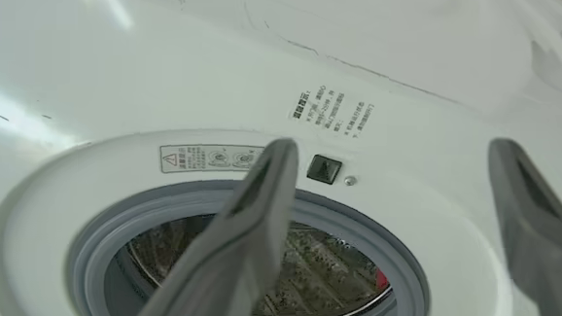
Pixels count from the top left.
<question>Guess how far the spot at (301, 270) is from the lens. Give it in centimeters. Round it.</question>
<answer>85 centimeters from the camera.</answer>
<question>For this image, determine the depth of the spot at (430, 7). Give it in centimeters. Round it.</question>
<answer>Looks like 44 centimeters.</answer>
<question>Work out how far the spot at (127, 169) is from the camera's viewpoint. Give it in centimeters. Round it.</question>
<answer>The camera is 40 centimeters from the spot at (127, 169).</answer>
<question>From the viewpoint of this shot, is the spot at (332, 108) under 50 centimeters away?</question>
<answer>Yes</answer>
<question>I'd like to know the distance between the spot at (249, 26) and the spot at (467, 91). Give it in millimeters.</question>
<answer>153 millimeters or so.</answer>
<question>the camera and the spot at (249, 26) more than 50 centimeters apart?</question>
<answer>No</answer>
